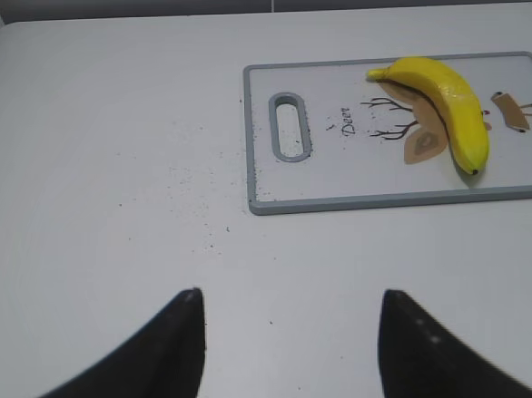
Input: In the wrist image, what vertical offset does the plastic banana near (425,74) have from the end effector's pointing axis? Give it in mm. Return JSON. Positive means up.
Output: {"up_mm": 35}
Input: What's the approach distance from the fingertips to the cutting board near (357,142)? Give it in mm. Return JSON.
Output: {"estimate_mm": 354}
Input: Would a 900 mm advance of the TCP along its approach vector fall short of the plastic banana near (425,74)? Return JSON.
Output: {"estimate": false}
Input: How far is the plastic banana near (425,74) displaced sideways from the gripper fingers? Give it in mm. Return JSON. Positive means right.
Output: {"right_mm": 148}
